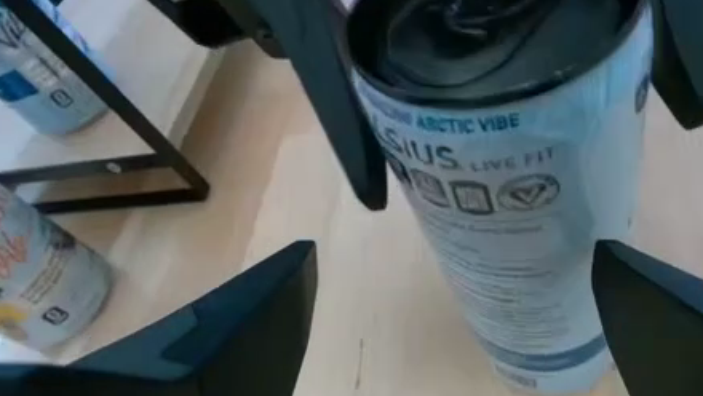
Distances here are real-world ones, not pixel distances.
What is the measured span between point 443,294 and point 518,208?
137 millimetres

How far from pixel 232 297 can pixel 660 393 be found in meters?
0.068

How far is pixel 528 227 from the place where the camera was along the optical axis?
0.101 m

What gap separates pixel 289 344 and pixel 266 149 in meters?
0.244

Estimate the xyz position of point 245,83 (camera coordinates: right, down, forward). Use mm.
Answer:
(-75, -82, 376)

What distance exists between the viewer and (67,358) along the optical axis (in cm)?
28.3

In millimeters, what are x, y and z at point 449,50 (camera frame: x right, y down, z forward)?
(18, -26, 90)

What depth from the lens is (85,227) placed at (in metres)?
0.340

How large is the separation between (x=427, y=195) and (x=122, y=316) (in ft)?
0.767

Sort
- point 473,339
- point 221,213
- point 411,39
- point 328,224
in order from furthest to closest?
1. point 221,213
2. point 328,224
3. point 473,339
4. point 411,39

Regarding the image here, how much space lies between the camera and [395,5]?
0.335 feet

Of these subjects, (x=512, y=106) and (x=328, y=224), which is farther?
(x=328, y=224)

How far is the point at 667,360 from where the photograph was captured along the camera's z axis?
0.251 ft

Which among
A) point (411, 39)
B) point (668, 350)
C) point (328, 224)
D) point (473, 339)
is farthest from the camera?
point (328, 224)

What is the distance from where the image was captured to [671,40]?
96 mm

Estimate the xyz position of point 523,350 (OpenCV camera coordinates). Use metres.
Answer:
(0.050, 0.045, 0.149)

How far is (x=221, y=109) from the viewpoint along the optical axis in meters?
0.367

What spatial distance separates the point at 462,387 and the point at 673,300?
5.55 inches

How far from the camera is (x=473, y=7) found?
0.311 feet

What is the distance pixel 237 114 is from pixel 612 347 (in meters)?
0.304

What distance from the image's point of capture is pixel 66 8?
451mm

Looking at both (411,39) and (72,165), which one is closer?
(411,39)

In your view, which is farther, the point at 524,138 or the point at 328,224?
the point at 328,224
